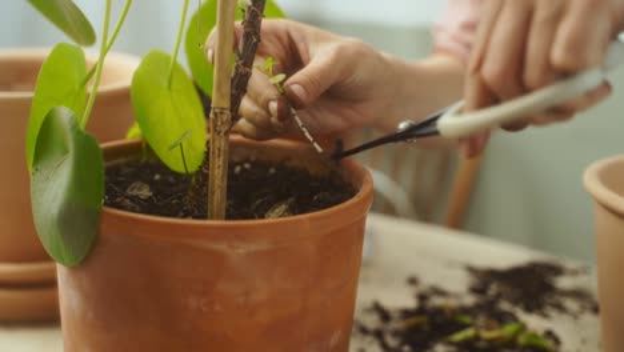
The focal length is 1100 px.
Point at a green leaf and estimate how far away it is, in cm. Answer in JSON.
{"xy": [67, 187], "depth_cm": 59.7}
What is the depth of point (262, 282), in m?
0.611
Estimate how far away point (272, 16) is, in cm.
77.8
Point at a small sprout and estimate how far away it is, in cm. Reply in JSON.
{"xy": [282, 91], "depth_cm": 68.8}
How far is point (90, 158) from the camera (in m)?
0.605
